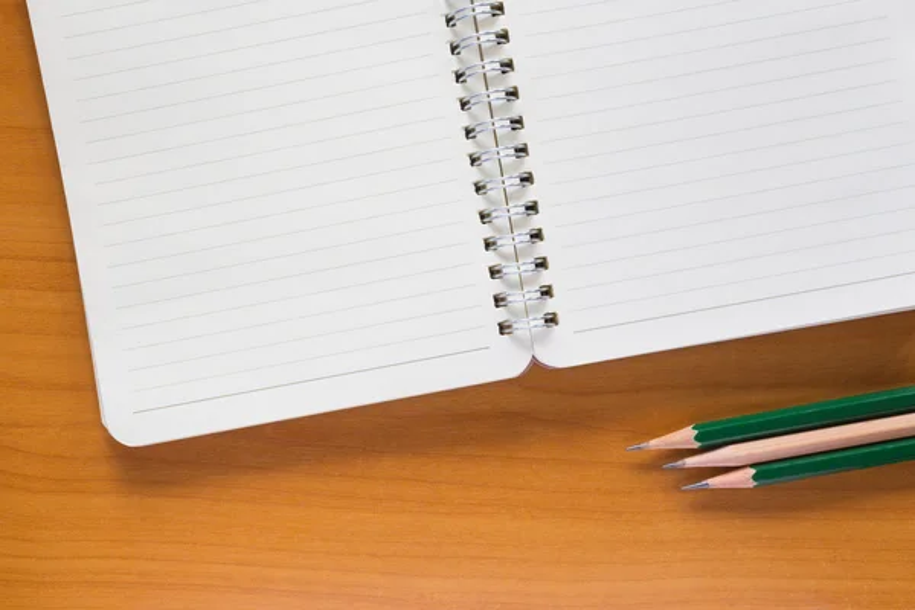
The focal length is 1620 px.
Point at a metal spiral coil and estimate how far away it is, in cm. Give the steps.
Location: (484, 69)
Opposite edges: (455, 75), (513, 63)
Apparent size = sqrt((513 - 455)^2 + (75 - 63)^2) = 59 px
Physical size: about 2.0 cm
Depth = focal length * physical size / apparent size = 1620 * 2.0 / 59 = 54.9 cm
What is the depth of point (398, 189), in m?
0.551
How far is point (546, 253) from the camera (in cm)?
55.3
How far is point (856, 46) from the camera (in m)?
0.550
